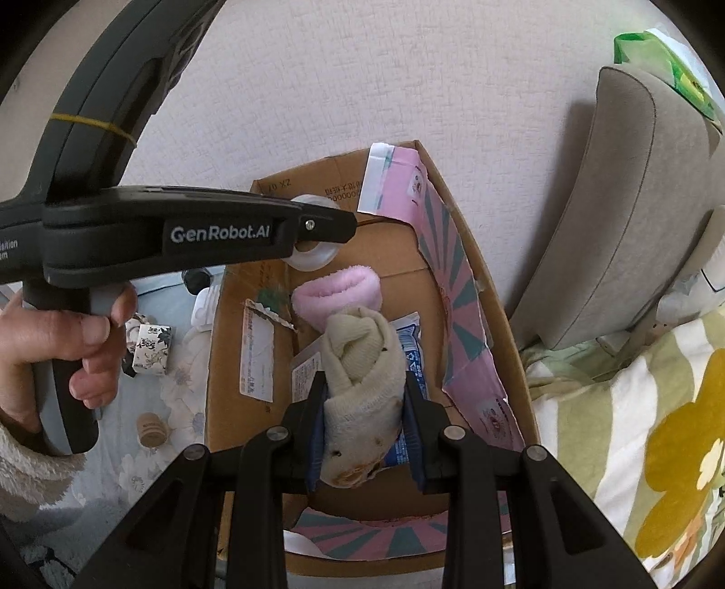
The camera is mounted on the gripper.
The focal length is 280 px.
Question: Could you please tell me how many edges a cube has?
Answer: A cube has 12 edges.

Question: Which of pixel column 344, row 249 or pixel column 392, row 79 is the shorter distance from the camera?
Answer: pixel column 392, row 79

Question: how far away is the point located at column 150, row 349 from the rolled cream sock located at column 362, row 362
Measure in cm.
Answer: 30.0 cm

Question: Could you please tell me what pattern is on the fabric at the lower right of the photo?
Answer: It has green and white stripes with a large mustard-yellow flower.

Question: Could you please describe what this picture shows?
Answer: A hand-held gripper holds a rolled cream-coloured cloth item over an open cardboard box containing a pink rolled fabric item and a blue and white packet, with patterned bedding and a grey cushioned object nearby.

Question: Distance from camera to the cork-like stopper located at column 151, row 430 minus distance to the rolled cream sock located at column 362, row 362: what is it in cm?
Answer: 10.3 cm

Question: Which of the pink rolled sock located at column 337, row 290 and the open cardboard box located at column 236, row 317 is at the front, depth-wise?
Answer: the open cardboard box

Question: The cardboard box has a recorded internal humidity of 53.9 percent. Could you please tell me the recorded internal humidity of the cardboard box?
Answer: The recorded internal humidity of the cardboard box is 53.9 percent.

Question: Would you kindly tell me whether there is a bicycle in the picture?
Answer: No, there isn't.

